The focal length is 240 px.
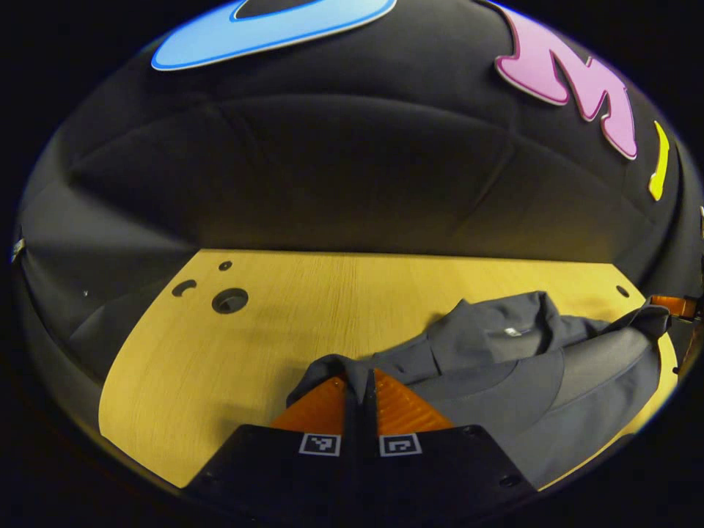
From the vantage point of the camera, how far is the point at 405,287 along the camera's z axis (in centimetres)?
32.3

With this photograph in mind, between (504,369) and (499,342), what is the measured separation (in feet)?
0.18

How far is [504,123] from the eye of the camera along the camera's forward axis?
0.601ft

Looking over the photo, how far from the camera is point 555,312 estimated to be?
24.0 centimetres

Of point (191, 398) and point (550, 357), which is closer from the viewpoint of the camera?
point (191, 398)

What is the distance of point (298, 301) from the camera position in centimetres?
29.5

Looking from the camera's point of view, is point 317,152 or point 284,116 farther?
point 317,152

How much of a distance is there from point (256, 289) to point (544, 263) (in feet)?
1.78

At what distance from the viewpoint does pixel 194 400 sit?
0.16 meters

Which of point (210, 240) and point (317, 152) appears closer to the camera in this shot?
point (317, 152)

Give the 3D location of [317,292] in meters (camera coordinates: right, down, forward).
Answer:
(-0.047, 0.044, 0.310)

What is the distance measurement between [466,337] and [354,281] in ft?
0.57

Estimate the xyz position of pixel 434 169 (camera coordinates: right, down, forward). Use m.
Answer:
(0.097, -0.130, 0.248)

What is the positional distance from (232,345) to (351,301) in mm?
162

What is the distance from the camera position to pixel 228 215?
12.57 inches

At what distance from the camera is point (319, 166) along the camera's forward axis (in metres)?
0.25

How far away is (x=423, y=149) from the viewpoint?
228mm

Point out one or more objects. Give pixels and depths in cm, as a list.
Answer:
- table (202, 367): 19.6 cm
